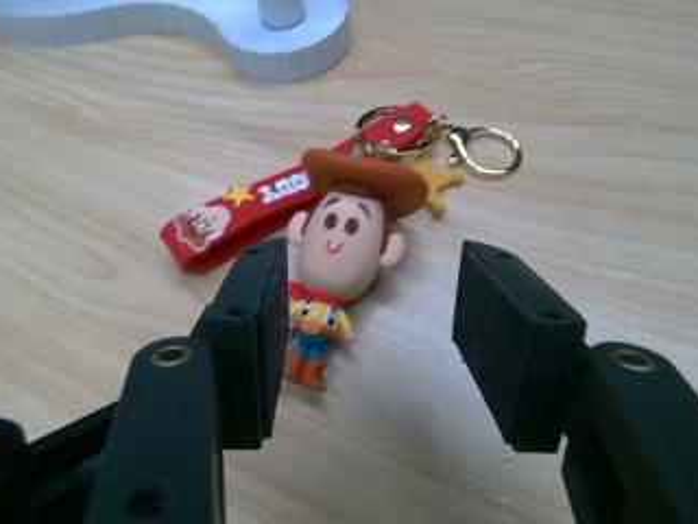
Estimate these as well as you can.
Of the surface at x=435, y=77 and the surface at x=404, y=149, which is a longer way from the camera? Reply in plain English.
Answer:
the surface at x=435, y=77
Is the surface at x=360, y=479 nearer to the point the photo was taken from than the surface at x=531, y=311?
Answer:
no
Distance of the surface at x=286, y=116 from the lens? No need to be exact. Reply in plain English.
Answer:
I'd say 19cm.
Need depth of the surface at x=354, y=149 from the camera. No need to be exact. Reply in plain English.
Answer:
The camera is 18cm from the surface at x=354, y=149.
